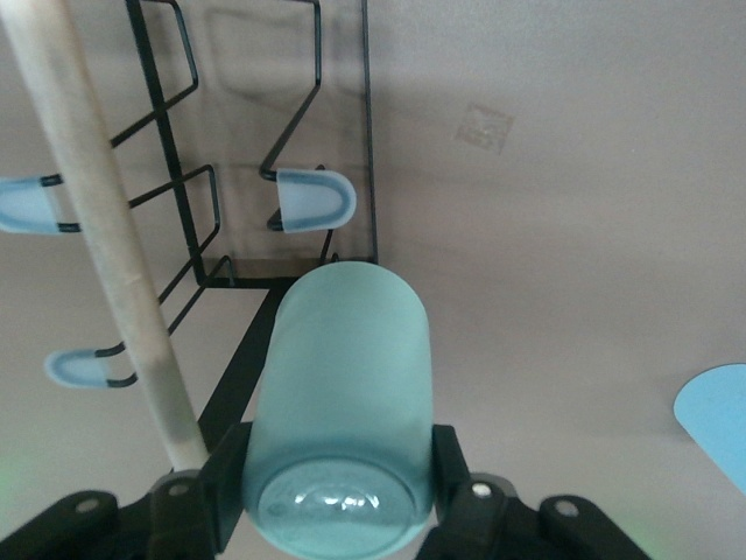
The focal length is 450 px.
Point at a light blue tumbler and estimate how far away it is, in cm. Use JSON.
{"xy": [338, 484], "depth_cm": 12.0}
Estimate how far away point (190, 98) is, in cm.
27.5
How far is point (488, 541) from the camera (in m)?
0.09
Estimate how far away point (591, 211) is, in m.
0.29
